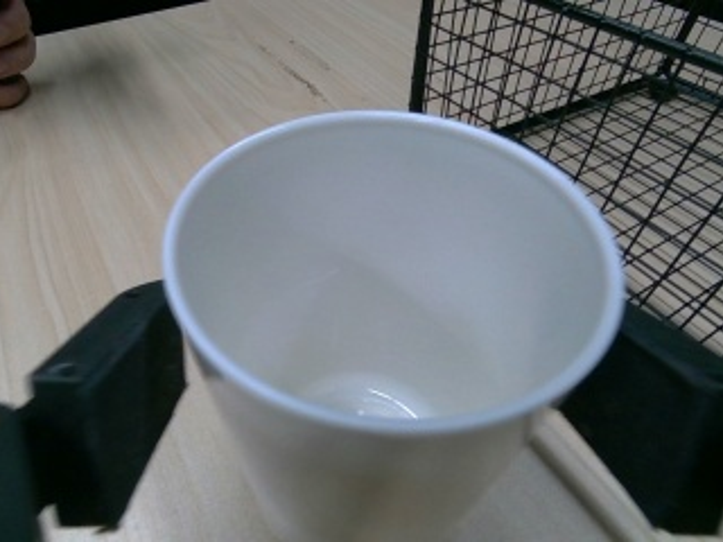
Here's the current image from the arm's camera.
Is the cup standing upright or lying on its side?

Standing upright

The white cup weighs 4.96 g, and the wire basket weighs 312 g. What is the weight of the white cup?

4.96 g

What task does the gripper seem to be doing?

Grasping a white cup

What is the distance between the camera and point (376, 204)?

10.5 cm

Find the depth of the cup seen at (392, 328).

13.6 cm

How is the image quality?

The image is somewhat soft and grainy, with blur on the nearest parts.

